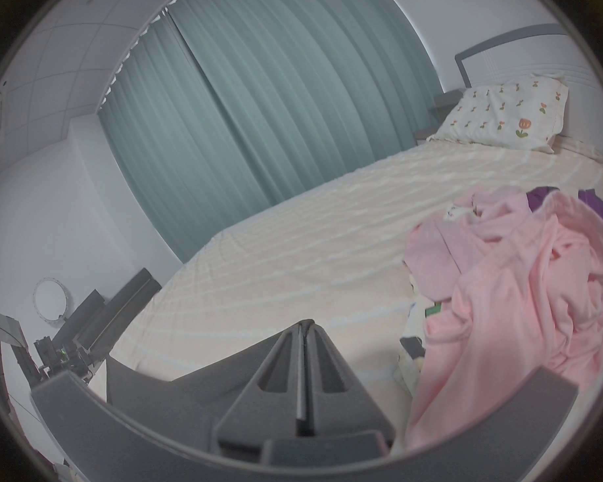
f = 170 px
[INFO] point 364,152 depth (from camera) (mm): 1103
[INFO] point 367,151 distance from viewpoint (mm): 1099
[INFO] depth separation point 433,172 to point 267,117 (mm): 647
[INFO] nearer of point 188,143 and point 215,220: point 188,143
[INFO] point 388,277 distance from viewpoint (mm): 234
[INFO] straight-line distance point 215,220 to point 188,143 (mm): 795
